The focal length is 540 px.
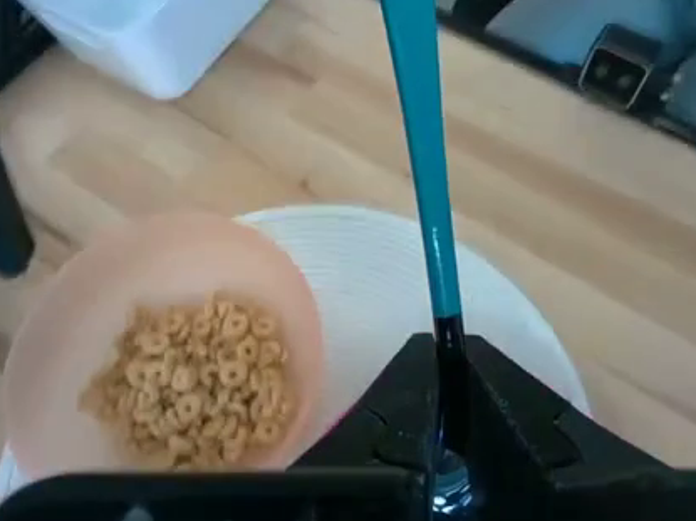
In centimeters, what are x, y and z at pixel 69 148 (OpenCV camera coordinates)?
(-21.6, -8.8, 44.3)

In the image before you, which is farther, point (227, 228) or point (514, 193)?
point (514, 193)

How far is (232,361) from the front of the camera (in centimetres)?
34.0

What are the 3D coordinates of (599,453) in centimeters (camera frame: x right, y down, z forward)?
(2.8, 2.2, 5.9)

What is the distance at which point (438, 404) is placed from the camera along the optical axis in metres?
0.079

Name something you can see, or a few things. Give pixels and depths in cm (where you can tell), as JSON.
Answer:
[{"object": "big white plate", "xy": [502, 315], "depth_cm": 35.0}, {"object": "table", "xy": [695, 275], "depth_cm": 34.7}, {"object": "teal-handled spoon", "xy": [418, 158]}]

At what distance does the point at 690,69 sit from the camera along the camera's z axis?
40.5 cm

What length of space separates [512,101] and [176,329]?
296 millimetres

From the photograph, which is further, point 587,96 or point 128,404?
point 587,96

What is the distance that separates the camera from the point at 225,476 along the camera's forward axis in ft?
0.119

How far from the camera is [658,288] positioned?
1.136ft

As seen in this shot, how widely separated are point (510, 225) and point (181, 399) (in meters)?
0.242

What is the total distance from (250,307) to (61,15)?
24.9 centimetres

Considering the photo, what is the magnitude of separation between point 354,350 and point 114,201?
21.5cm

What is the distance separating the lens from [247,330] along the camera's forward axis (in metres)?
0.352

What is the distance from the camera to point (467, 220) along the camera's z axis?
38.1cm

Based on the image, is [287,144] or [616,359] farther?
[287,144]

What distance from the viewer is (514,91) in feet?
1.373
